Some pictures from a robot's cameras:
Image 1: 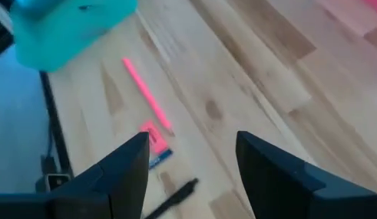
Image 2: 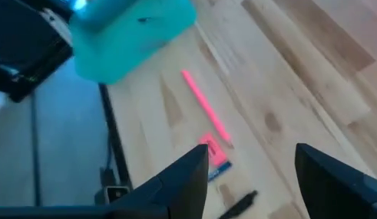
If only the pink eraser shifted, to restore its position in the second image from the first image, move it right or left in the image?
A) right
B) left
A
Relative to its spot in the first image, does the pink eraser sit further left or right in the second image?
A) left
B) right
B
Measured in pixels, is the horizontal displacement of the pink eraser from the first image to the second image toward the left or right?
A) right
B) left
A
